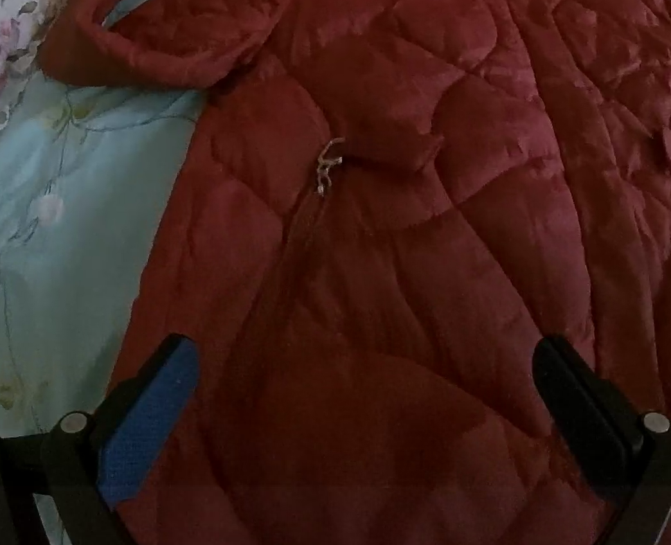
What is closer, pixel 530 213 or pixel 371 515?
pixel 371 515

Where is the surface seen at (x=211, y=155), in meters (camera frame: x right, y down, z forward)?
(-0.074, -0.066, 0.217)

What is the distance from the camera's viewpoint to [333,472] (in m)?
0.147

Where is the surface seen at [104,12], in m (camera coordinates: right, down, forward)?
(-0.213, -0.219, 0.251)

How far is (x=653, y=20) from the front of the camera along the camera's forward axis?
0.749ft

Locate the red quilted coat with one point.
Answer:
(448, 200)

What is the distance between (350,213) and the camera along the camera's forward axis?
0.667ft

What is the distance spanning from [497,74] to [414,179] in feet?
0.361

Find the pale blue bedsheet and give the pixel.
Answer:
(17, 220)

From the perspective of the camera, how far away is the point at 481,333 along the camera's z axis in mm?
176

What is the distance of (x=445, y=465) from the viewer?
0.148 metres

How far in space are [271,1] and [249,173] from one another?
0.527 ft

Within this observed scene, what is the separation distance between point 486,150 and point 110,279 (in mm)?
244

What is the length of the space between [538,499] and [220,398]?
15.1 cm

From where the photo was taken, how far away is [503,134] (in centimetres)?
20.8

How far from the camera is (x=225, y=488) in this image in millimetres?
143

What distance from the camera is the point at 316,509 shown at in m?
0.139

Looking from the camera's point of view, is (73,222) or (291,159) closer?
(291,159)

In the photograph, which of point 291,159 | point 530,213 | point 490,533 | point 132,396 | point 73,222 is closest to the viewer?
point 132,396
